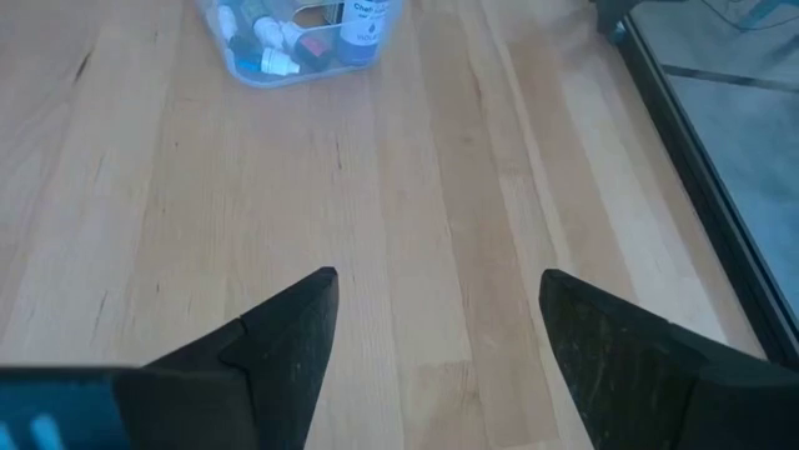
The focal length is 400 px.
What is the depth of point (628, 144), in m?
0.374
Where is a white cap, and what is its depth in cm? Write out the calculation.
Location: (279, 64)
Opposite edges: (262, 60), (298, 65)
Size in pixels = sqrt((298 - 262)^2 + (65 - 60)^2) = 36 px
Physical size: about 2.4 cm
Depth = focal length * physical size / size in pixels = 400 * 2.4 / 36 = 26.7 cm
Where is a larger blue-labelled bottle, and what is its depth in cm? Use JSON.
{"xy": [370, 25], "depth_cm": 28.2}
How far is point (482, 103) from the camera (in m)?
0.345
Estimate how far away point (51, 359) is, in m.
0.188
